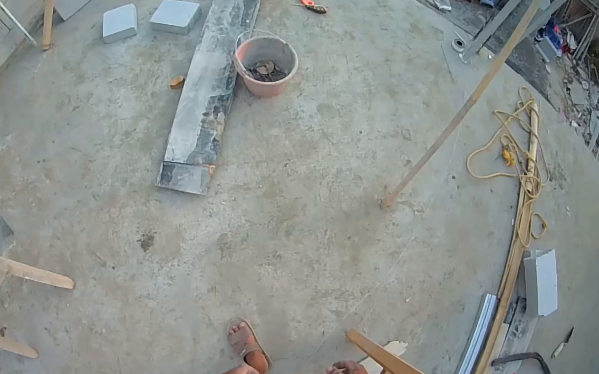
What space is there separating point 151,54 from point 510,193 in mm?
2078

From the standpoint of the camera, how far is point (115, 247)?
1.253m

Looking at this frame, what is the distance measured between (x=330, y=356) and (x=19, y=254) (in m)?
1.592

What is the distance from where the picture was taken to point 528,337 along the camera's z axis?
1.289 m

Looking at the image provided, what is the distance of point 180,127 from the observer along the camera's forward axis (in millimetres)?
1338

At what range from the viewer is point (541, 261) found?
126.0cm

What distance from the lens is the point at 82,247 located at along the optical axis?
121.5 cm

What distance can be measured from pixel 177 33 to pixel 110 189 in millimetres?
891

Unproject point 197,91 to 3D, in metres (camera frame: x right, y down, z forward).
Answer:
(-0.452, -0.441, 1.384)

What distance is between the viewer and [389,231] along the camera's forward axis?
141.8cm

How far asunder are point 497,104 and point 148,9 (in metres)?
2.123

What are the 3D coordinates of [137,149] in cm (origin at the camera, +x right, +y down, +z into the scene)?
(-75.1, -18.7, 137.7)

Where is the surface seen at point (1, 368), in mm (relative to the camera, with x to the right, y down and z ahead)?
(-1525, 966, 938)

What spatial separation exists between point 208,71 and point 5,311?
163.5cm

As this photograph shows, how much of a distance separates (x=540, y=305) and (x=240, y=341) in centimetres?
147.4

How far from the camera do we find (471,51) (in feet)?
5.660

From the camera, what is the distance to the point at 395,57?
1.636 metres

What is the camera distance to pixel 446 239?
1.440 meters
